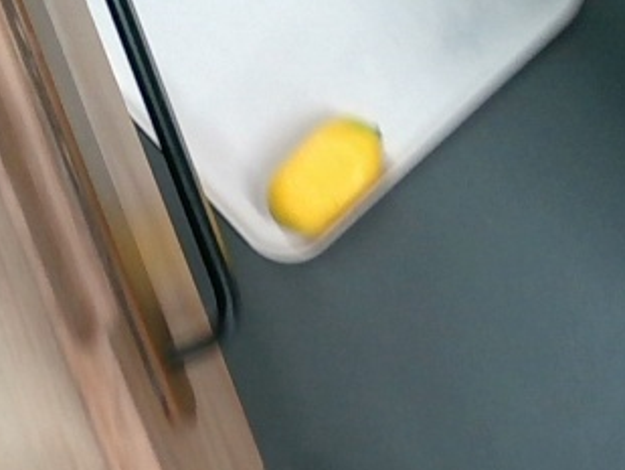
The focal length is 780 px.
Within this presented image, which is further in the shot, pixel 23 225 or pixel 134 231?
pixel 134 231

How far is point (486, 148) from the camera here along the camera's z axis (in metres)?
0.51

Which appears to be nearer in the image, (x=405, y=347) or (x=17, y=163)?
(x=17, y=163)

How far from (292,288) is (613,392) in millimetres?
221

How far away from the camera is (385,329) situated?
20.49 inches

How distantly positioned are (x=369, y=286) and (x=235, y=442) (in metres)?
0.22

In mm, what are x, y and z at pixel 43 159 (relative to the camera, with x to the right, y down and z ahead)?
(-68, -19, 195)

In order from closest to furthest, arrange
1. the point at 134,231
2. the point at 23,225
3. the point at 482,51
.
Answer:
1. the point at 23,225
2. the point at 134,231
3. the point at 482,51

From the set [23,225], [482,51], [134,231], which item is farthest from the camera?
[482,51]

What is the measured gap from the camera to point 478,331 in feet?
1.70

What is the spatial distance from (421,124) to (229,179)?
0.13 meters

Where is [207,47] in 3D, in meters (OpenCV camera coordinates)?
(-0.068, -0.119, 0.512)

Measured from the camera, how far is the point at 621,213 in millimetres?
508

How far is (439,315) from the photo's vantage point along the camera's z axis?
51.8 cm

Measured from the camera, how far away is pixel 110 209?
10.88 inches

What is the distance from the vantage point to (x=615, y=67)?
0.50 meters

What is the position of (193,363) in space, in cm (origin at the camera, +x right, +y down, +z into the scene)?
(-4.4, 4.8, 28.4)

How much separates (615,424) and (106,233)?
413 mm

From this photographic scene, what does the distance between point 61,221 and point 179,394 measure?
0.08m

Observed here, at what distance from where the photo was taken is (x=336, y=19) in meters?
0.51

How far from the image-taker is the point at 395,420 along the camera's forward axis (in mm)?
524

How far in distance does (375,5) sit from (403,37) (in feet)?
0.09

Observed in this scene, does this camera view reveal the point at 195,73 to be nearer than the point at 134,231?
No
